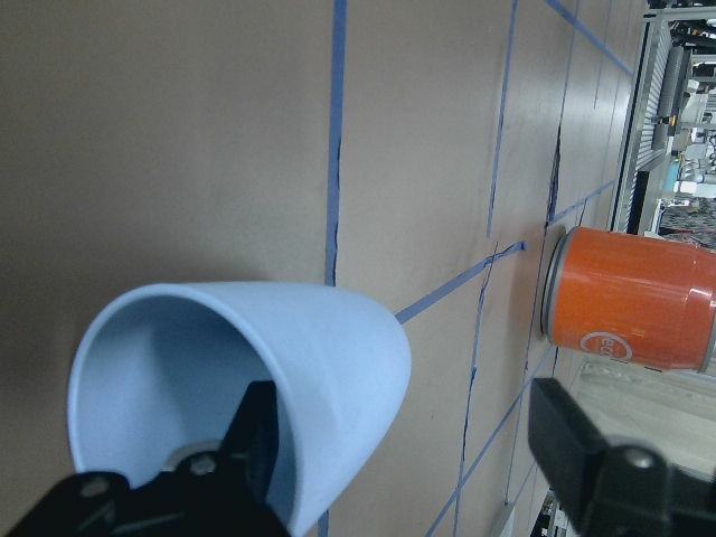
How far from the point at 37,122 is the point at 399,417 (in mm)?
302

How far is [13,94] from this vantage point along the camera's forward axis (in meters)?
0.13

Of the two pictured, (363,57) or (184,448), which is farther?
(363,57)

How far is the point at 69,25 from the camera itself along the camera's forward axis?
13.4 cm

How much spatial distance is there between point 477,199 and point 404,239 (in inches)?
4.85

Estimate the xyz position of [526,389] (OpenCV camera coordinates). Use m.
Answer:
(0.230, 0.178, 0.757)

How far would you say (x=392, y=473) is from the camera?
1.259 feet

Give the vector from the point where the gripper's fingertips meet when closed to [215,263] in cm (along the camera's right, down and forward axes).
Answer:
(-6.7, -4.0, 3.4)

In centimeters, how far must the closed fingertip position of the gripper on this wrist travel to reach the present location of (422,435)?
28.3

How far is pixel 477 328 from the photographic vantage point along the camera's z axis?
493 millimetres

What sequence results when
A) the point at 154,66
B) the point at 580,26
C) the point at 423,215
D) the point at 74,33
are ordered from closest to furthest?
the point at 74,33 → the point at 154,66 → the point at 423,215 → the point at 580,26

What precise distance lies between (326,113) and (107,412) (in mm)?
146

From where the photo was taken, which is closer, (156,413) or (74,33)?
(74,33)

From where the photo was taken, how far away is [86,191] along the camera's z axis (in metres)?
0.15

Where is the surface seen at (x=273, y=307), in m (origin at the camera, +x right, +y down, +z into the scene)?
(-0.024, 0.011, 0.136)

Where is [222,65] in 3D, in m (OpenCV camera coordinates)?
(-0.049, -0.068, 0.177)

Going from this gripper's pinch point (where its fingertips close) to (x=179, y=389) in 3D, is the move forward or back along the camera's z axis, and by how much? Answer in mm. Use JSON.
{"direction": "forward", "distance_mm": 25}

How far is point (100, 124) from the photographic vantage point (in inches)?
5.74

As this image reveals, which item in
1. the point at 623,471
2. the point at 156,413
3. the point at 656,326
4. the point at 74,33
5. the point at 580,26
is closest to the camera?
the point at 623,471

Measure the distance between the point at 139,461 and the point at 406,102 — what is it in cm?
21.8

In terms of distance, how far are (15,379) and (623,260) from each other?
27.74 inches

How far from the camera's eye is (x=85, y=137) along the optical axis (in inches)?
5.63

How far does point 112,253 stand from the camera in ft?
0.52

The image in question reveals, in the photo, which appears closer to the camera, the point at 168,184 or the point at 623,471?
the point at 623,471

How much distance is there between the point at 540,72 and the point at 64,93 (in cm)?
46.3

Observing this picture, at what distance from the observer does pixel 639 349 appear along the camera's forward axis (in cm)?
69.1

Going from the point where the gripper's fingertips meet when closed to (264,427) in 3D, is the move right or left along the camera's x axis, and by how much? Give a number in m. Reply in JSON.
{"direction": "left", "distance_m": 0.037}
